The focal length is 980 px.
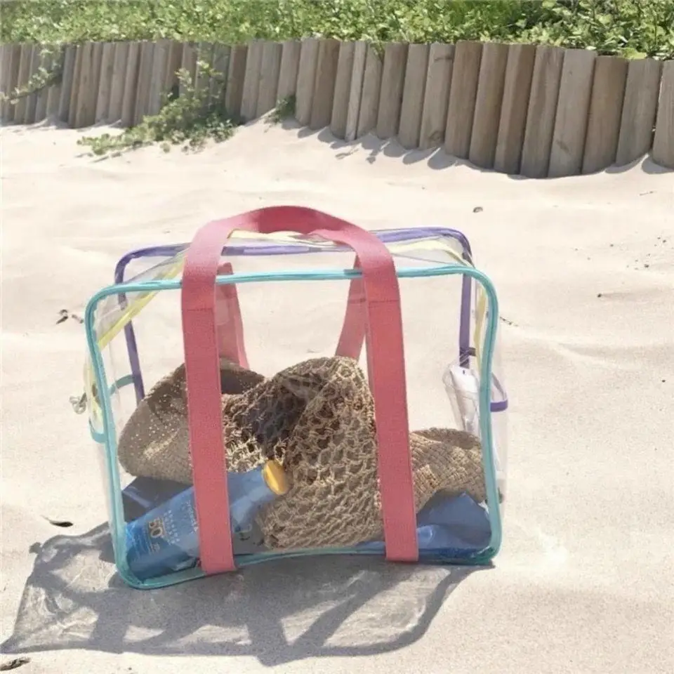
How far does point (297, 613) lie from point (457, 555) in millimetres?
283

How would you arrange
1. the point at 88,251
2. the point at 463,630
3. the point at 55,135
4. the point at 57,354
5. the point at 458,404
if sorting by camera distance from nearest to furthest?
the point at 463,630 → the point at 458,404 → the point at 57,354 → the point at 88,251 → the point at 55,135

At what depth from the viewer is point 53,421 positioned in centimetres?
224

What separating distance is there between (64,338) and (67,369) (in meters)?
0.23

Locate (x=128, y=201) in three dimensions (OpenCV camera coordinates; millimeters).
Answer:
(-834, -542, 3943)

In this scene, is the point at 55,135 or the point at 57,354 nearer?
the point at 57,354

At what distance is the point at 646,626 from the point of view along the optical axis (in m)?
1.42

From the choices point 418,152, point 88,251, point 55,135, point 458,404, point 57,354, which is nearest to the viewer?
point 458,404

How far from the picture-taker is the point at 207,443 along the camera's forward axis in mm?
1466

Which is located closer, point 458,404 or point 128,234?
point 458,404

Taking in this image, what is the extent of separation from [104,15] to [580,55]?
13.9ft

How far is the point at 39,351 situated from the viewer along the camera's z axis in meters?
2.58

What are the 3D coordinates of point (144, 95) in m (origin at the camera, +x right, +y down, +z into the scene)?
(-1.09, -1.36, 5.55)

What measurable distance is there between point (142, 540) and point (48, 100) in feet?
17.9

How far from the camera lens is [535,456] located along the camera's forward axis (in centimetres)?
196

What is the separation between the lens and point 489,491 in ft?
5.14

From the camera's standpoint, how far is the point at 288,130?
4.52 metres

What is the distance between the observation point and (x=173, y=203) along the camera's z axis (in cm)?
377

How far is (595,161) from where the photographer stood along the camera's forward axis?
3412 mm

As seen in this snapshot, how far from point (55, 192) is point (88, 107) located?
2.03 metres

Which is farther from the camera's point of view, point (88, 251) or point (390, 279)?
point (88, 251)

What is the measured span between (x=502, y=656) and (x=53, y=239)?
253 cm

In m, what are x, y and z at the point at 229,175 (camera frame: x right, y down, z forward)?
(-0.45, -0.69, 4.18)
